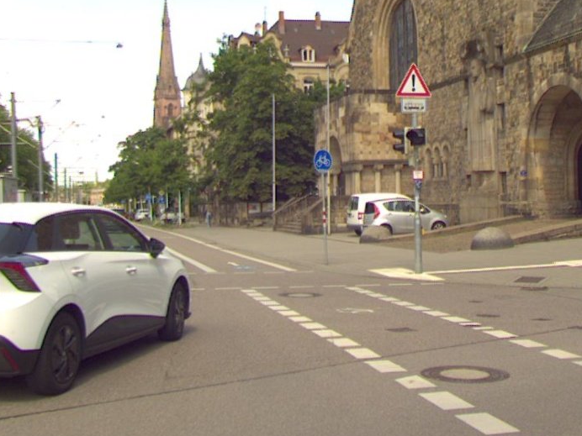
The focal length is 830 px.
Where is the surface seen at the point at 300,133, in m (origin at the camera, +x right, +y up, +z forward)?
(0.71, 5.53, 56.11)

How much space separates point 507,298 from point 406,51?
111 feet

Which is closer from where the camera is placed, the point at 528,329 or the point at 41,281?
the point at 41,281

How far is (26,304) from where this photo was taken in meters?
6.30

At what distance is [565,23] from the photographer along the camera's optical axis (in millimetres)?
29324

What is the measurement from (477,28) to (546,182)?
7.65m

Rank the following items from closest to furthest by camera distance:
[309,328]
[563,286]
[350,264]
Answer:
[309,328] → [563,286] → [350,264]

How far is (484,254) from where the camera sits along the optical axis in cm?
2191

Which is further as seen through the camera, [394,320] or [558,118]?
[558,118]

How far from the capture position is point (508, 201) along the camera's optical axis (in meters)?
33.0

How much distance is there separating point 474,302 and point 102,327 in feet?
22.5

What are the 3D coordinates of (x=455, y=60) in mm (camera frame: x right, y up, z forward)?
(7516, 6889, 37655)

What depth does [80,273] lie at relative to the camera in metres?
7.08

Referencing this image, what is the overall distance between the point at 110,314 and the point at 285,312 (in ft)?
14.6

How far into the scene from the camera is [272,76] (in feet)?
179

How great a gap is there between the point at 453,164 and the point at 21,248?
1305 inches

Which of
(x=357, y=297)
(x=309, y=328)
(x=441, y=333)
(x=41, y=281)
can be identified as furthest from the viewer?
(x=357, y=297)

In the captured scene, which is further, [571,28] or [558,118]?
[558,118]

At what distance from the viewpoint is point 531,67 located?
31088mm

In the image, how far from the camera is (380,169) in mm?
41356

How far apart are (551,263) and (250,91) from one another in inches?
1481

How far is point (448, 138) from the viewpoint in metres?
38.5

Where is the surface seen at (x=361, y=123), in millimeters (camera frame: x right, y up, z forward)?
(3497, 4451, 40889)
